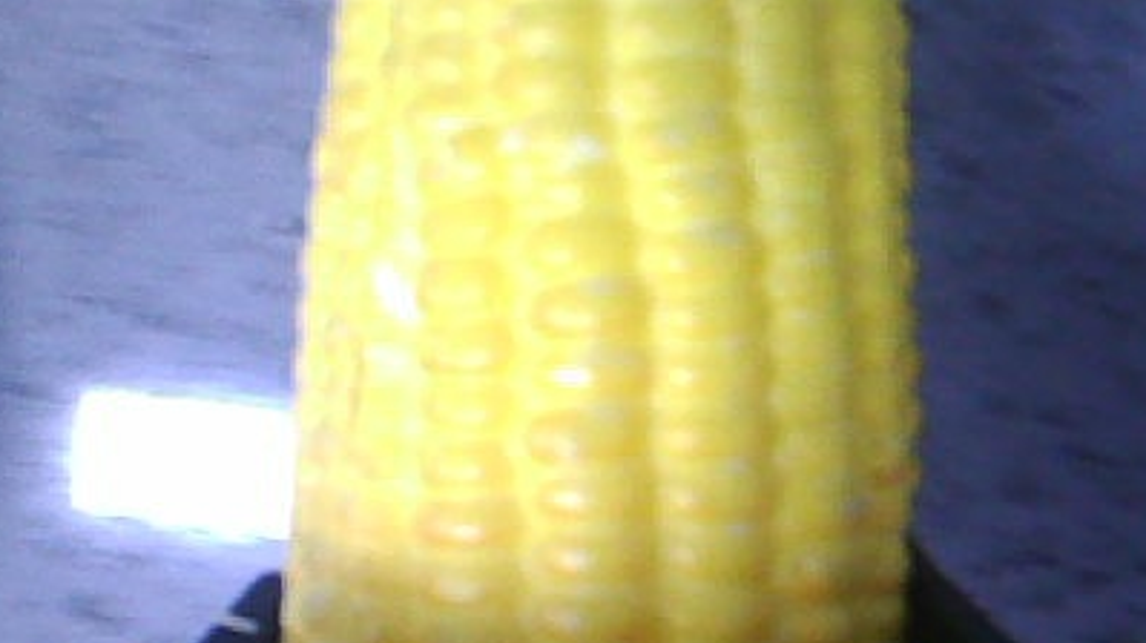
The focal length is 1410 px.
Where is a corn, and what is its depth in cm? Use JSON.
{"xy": [607, 368], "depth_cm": 8.1}
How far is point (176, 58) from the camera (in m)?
0.174
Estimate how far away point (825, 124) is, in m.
0.088
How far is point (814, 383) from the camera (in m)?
0.086
